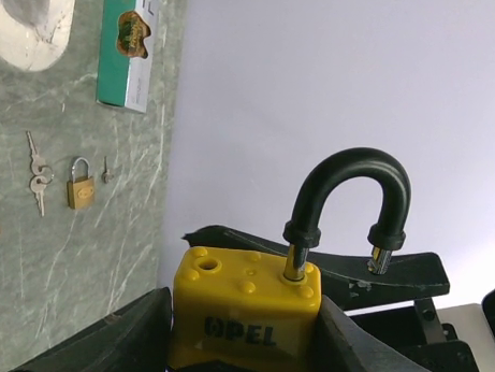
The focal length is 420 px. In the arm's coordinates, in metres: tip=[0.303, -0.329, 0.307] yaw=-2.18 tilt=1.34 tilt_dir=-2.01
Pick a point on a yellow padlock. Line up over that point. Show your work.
Yellow padlock: pixel (246, 317)
Spot straight below the gripper: left of the image
Error right in the image ~ -0.022 m, ignoring height (the point only appears right of the landing spot because of the viewpoint)
Error up in the image ~ 0.018 m
Image right, in the arm's axes = (cos(yaw), sin(yaw)) = (cos(-2.18), sin(-2.18)) = (-0.572, -0.820)
Image up, in the arm's axes = (-sin(yaw), cos(yaw)) = (0.820, -0.572)
Move = error right * image right + error up * image up = -0.022 * (-0.572, -0.820) + 0.018 * (0.820, -0.572) = (0.027, 0.008) m
New position = tip + move = (0.303, -0.329) + (0.027, 0.008) = (0.330, -0.321) m
Distance to move = sqrt(0.027**2 + 0.008**2) = 0.028 m
Lined up to begin with (within 0.02 m)? 0.028 >= 0.02, so no
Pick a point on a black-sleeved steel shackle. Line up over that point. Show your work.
Black-sleeved steel shackle: pixel (351, 163)
Spot straight below the gripper: left of the image
Error right in the image ~ 0.000 m
Error up in the image ~ 0.057 m
Image right, in the arm's axes = (cos(yaw), sin(yaw)) = (cos(-2.18), sin(-2.18)) = (-0.572, -0.820)
Image up, in the arm's axes = (-sin(yaw), cos(yaw)) = (0.820, -0.572)
Move = error right * image right + error up * image up = 0.000 * (-0.572, -0.820) + 0.057 * (0.820, -0.572) = (0.047, -0.033) m
New position = tip + move = (0.303, -0.329) + (0.047, -0.033) = (0.350, -0.362) m
Distance to move = sqrt(0.047**2 + (-0.033)**2) = 0.057 m
Lined up to begin with (within 0.02 m)? 0.057 >= 0.02, so no
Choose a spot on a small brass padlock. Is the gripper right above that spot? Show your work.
Small brass padlock: pixel (82, 186)
Spot straight below the gripper: left of the image
Error right in the image ~ 0.252 m
Error up in the image ~ -0.151 m
Image right, in the arm's axes = (cos(yaw), sin(yaw)) = (cos(-2.18), sin(-2.18)) = (-0.572, -0.820)
Image up, in the arm's axes = (-sin(yaw), cos(yaw)) = (0.820, -0.572)
Move = error right * image right + error up * image up = 0.252 * (-0.572, -0.820) + (-0.151) * (0.820, -0.572) = (-0.268, -0.120) m
New position = tip + move = (0.303, -0.329) + (-0.268, -0.120) = (0.035, -0.449) m
Distance to move = sqrt((-0.268)**2 + (-0.120)**2) = 0.294 m
Lined up (within 0.02 m)? 0.294 >= 0.02, so no
